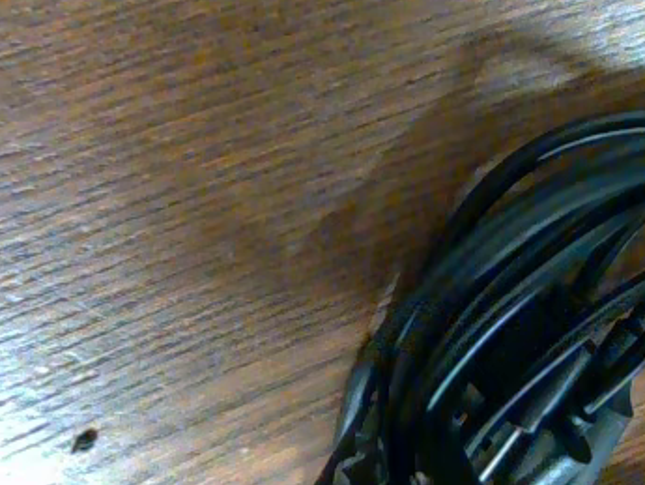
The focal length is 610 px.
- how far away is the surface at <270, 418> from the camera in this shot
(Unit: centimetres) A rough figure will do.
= 10
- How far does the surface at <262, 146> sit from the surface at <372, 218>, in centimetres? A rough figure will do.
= 2
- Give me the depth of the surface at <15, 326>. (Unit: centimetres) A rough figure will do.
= 9
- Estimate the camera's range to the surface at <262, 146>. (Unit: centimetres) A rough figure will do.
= 8
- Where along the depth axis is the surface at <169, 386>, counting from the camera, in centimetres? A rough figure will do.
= 9
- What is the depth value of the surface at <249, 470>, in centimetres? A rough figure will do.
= 10
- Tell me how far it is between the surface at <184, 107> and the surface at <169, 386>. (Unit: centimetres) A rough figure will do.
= 4
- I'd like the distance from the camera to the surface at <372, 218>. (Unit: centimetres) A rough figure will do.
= 9
